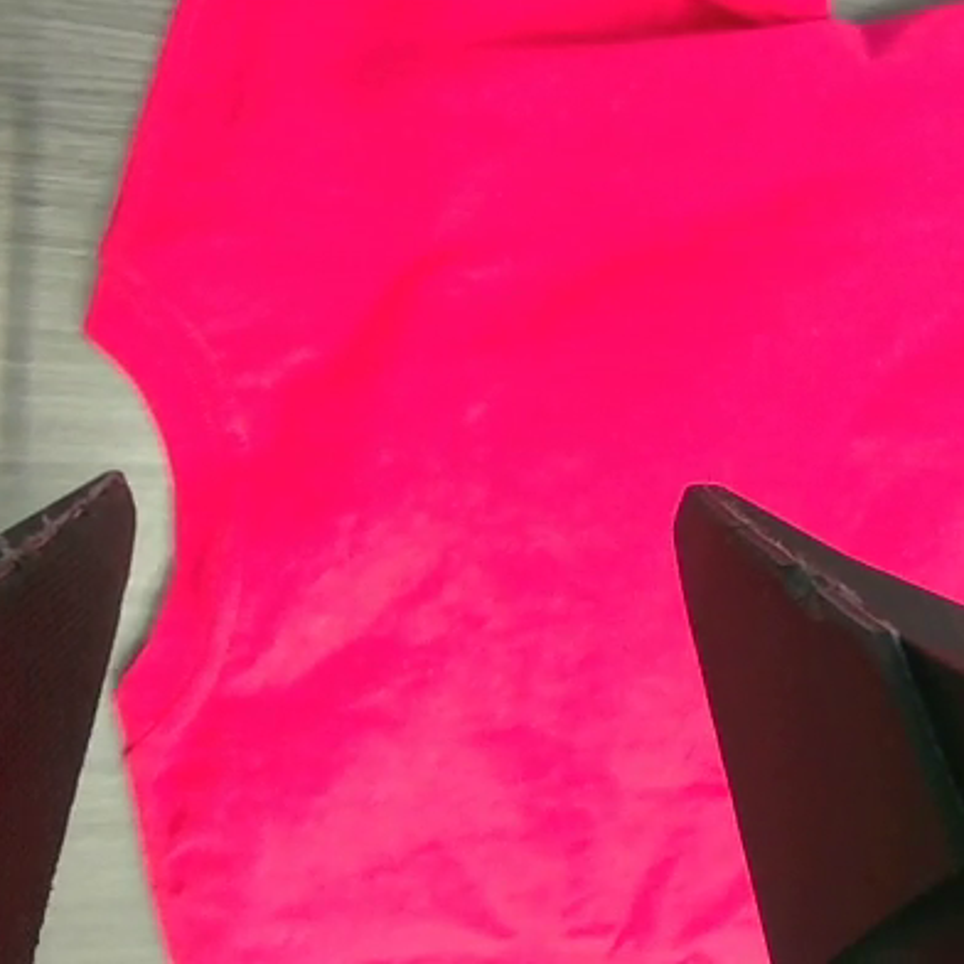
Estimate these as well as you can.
> I want to know the distance between the gripper fingertips and the pink cloth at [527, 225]. (in centimeters)
Approximately 18.3 cm.
